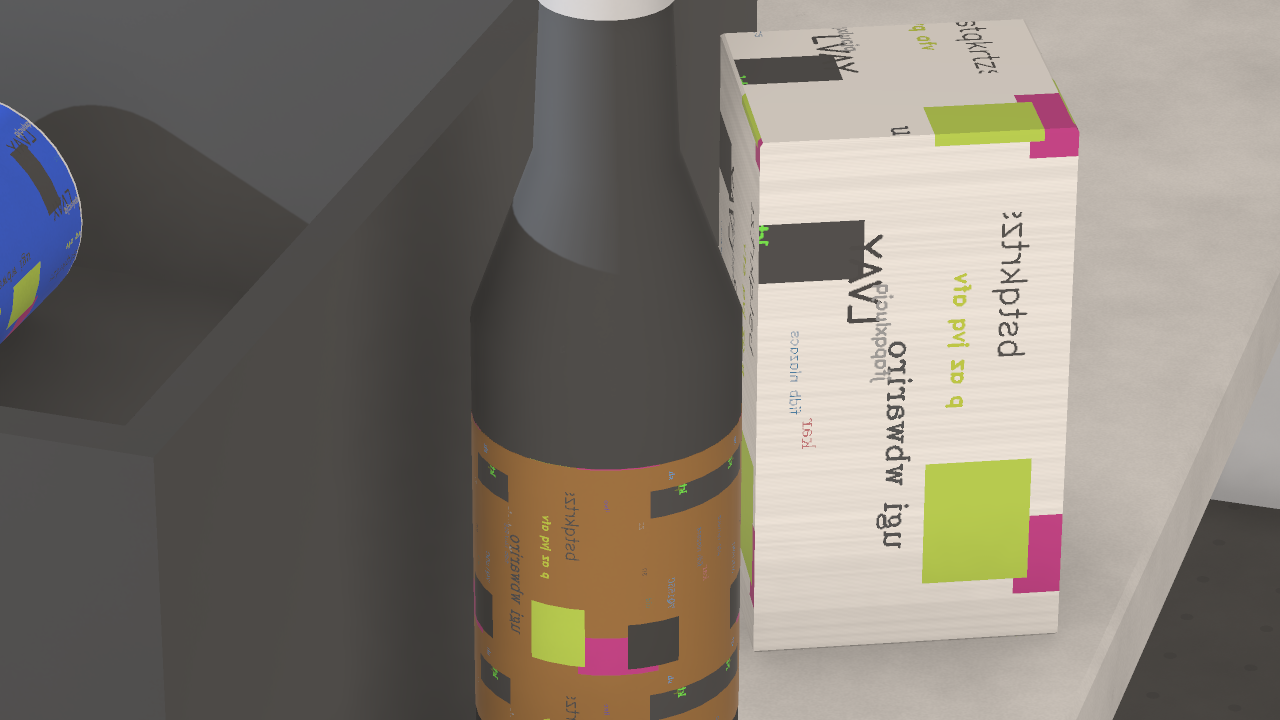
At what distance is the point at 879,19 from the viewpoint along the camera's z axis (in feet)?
5.36

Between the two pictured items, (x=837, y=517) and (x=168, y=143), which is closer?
(x=837, y=517)

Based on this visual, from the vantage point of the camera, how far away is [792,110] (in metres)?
1.23

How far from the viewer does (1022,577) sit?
50.22 inches

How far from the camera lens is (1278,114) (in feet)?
5.15

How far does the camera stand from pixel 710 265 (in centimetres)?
111.9

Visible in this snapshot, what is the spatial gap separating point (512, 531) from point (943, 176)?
0.16 meters

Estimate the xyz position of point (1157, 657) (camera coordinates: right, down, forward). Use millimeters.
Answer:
(272, 156, 2713)

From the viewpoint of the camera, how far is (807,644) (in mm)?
1277

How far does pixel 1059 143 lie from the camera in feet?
4.01

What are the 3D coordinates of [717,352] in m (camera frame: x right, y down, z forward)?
(0.017, -0.002, 1.118)

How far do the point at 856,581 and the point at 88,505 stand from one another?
0.30 metres

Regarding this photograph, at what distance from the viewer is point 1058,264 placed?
123.8cm

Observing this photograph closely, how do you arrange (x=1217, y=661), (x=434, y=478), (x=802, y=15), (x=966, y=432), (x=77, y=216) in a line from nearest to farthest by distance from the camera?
(x=434, y=478) < (x=966, y=432) < (x=77, y=216) < (x=802, y=15) < (x=1217, y=661)

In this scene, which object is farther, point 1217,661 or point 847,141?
point 1217,661

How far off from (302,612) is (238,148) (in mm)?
352

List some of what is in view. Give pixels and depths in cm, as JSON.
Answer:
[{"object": "box", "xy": [899, 329], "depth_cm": 124.0}]

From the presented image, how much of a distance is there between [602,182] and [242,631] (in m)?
0.12
